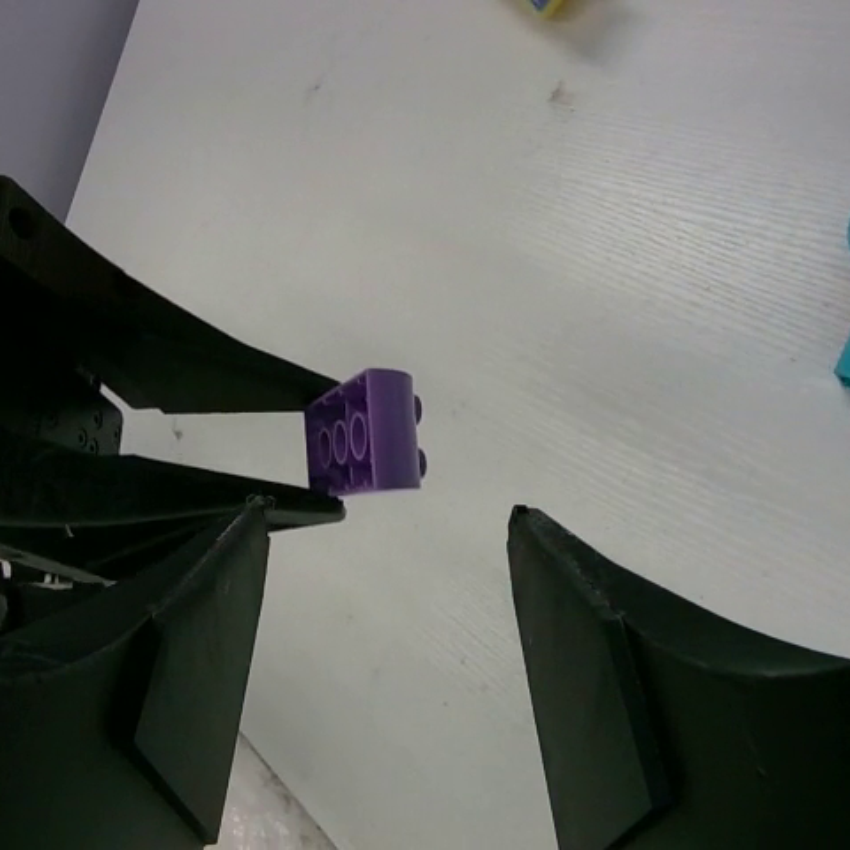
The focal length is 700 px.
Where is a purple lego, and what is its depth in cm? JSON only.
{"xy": [362, 441], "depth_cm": 18.8}
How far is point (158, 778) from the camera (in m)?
0.08
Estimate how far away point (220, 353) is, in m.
0.21
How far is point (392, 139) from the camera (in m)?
0.44
